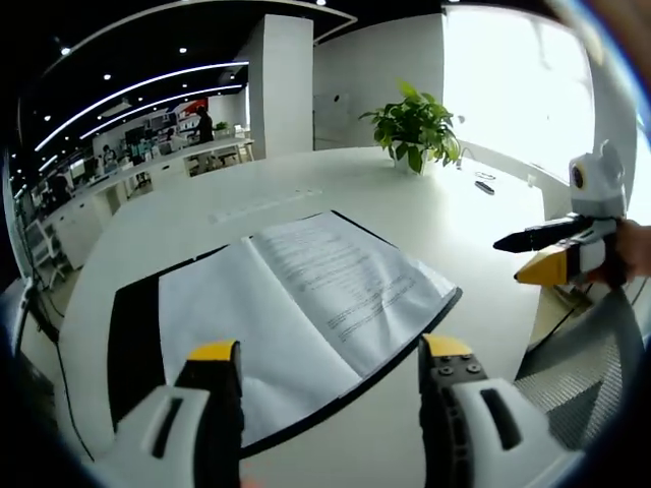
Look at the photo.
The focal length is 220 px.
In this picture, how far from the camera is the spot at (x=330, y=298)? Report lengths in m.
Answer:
0.252 m
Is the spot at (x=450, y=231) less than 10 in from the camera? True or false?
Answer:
false
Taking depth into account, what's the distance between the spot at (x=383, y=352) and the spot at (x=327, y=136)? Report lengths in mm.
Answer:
3668 mm
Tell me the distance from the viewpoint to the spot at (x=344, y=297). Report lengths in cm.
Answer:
25.4 cm
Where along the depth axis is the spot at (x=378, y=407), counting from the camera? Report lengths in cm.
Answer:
15.0 cm
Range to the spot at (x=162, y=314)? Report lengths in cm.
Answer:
22.1 cm
